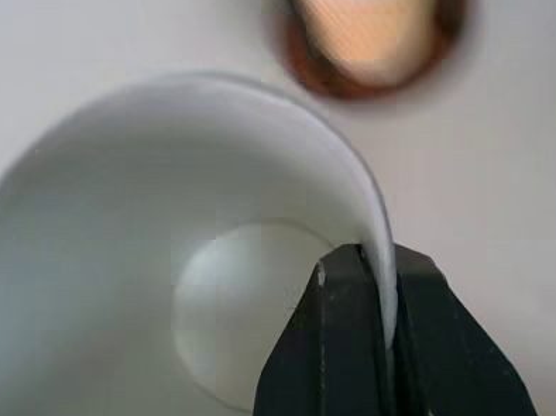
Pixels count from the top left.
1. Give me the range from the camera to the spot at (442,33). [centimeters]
About 25.8cm
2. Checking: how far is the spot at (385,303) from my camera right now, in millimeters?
About 70mm
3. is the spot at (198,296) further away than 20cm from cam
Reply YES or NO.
NO
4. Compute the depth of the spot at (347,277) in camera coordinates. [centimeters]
About 7.3cm
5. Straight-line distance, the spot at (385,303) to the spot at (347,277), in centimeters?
About 0.6cm
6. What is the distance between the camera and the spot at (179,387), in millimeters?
About 134mm
